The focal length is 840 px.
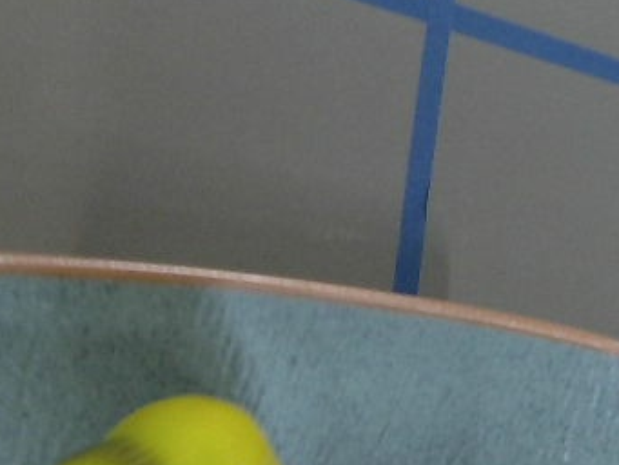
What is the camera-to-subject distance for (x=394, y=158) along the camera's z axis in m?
0.293

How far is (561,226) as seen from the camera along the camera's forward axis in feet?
1.056

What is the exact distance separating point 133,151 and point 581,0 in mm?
186

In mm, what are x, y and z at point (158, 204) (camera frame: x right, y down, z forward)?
(-45, -9, 258)

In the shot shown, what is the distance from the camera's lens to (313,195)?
28.0 centimetres

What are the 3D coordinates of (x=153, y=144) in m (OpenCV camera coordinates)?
(-0.047, -0.027, 0.257)

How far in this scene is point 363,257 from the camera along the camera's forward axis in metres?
0.290

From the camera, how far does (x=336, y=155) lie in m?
0.284

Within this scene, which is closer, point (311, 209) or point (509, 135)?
point (311, 209)

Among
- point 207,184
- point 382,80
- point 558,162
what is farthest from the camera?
point 558,162

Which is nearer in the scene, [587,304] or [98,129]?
[98,129]

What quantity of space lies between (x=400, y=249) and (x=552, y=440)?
0.080m

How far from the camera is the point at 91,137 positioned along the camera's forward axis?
9.81 inches

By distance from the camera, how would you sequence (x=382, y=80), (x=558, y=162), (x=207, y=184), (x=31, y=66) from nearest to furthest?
1. (x=31, y=66)
2. (x=207, y=184)
3. (x=382, y=80)
4. (x=558, y=162)

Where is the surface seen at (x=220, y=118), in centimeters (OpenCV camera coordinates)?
(-2.8, -3.6, 26.5)

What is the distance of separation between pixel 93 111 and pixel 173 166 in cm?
2.8

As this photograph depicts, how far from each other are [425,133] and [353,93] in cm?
3.2

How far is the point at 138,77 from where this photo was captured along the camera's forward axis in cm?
25.4

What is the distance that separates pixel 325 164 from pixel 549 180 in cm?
9.4

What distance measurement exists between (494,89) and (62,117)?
5.99 inches

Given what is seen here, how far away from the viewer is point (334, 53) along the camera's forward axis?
0.926 ft

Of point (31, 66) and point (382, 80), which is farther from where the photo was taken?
point (382, 80)

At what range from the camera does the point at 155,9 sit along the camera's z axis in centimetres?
25.5
